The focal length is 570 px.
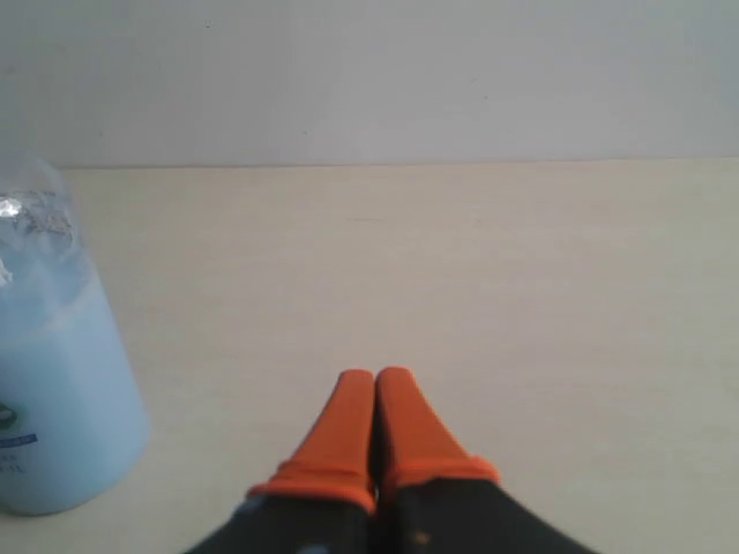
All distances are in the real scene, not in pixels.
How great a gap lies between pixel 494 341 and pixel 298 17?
400 mm

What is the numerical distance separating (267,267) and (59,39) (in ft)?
1.207

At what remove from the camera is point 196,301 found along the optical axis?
47.1 cm

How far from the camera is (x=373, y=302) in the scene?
0.463 meters

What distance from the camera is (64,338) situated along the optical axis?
0.271 m

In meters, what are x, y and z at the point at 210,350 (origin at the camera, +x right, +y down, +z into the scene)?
(-0.115, 0.069, 0.420)

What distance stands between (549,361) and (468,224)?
0.200 m

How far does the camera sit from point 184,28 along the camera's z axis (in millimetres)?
615

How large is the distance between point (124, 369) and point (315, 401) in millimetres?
120

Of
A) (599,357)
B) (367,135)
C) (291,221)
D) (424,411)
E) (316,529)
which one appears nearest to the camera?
(316,529)

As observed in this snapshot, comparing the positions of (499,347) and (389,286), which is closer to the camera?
(499,347)

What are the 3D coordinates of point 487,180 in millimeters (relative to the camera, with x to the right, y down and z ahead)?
(137, -86, 650)

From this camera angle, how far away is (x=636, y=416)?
0.356m

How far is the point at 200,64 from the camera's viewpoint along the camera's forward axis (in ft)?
2.088

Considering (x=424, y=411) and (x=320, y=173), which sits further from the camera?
(x=320, y=173)

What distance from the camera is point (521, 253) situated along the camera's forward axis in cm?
52.0

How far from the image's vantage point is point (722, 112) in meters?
0.638

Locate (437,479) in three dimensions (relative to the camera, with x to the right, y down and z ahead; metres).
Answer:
(0.009, 0.030, 0.077)

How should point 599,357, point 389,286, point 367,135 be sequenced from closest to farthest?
point 599,357, point 389,286, point 367,135

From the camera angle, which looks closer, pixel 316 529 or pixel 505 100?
pixel 316 529

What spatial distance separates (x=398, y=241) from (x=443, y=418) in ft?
0.713

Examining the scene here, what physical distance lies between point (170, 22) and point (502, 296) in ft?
1.483

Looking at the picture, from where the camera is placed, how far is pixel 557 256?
512 mm
